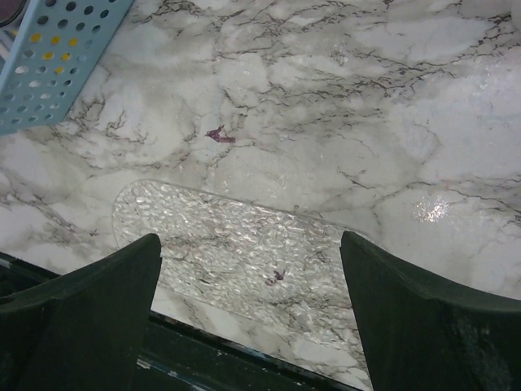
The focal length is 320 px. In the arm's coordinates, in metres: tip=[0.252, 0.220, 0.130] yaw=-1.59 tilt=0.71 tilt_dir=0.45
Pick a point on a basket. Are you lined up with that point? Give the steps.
Basket: at (63, 36)
Spot straight below the gripper: (310, 187)
Gap right in the picture: about -0.179 m
Gap up in the picture: about 0.118 m
Picture right, in the arm's axes = (cos(yaw), sin(yaw)) = (cos(-1.59), sin(-1.59)) = (-0.019, -1.000)
Picture up, in the arm's axes = (-sin(yaw), cos(yaw)) = (1.000, -0.019)
Move = gap right * picture right + gap up * picture up = -0.179 * (-0.019, -1.000) + 0.118 * (1.000, -0.019) = (0.121, 0.177) m
Target = tip + move = (0.252, 0.220) + (0.121, 0.177) = (0.373, 0.397) m
Distance to move = sqrt(0.121^2 + 0.177^2) = 0.214 m
Lined up (within 0.02 m)? 0.214 >= 0.02, so no
